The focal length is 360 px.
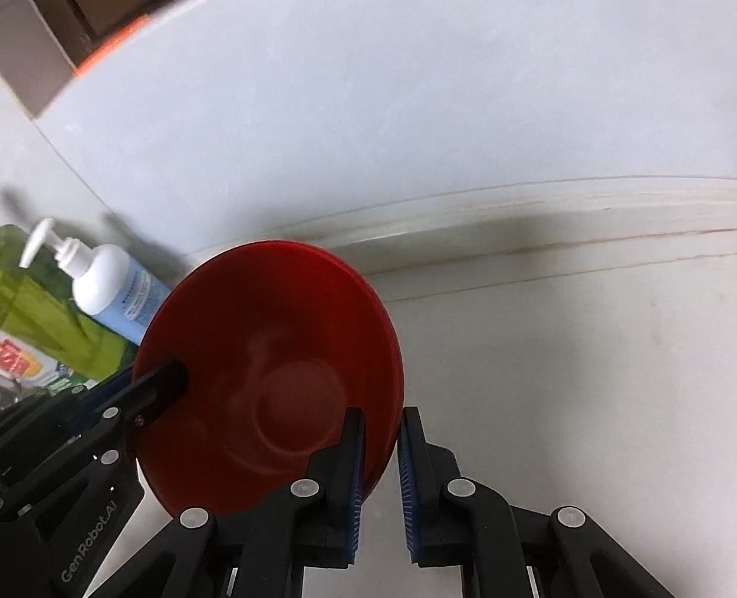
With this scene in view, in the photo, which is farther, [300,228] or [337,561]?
[300,228]

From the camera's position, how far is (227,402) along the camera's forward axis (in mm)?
153

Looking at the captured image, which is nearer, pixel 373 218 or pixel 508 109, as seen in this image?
pixel 508 109

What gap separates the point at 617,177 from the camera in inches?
8.64

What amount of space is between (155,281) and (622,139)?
368 mm

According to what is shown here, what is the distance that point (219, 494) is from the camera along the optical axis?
0.124 metres

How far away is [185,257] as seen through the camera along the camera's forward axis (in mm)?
289

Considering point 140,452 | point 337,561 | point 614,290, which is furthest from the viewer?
point 614,290

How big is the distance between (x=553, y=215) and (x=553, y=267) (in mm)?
43

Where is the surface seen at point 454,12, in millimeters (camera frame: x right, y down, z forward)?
(40, -142, 134)

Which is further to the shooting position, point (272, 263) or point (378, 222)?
point (378, 222)

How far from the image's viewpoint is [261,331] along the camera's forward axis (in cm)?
15.7

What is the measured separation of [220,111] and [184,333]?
12.8 cm

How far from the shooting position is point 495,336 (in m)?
0.248

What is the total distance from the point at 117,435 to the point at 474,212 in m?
0.250

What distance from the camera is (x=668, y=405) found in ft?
0.606

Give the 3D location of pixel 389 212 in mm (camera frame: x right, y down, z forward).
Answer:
(15, -63, 259)

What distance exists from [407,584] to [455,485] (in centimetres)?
17.3

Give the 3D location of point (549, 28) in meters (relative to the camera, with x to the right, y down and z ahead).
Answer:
(0.092, -0.144, 0.134)

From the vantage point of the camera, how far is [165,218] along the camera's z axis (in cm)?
24.7

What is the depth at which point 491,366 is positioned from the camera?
23.8 cm

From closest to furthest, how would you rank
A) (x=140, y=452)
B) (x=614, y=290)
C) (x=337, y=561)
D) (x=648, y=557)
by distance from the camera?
(x=337, y=561)
(x=140, y=452)
(x=648, y=557)
(x=614, y=290)

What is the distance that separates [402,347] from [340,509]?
0.640ft
